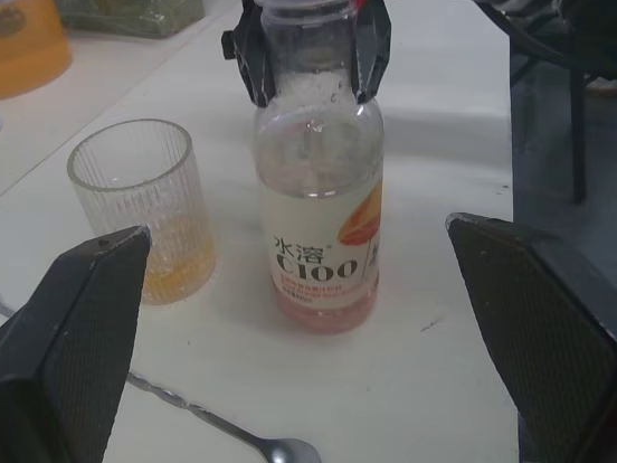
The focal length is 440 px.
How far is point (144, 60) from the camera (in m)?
0.55
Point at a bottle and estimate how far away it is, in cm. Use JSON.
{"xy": [318, 139], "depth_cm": 17.6}
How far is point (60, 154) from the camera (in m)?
0.41
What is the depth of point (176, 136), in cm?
25.5
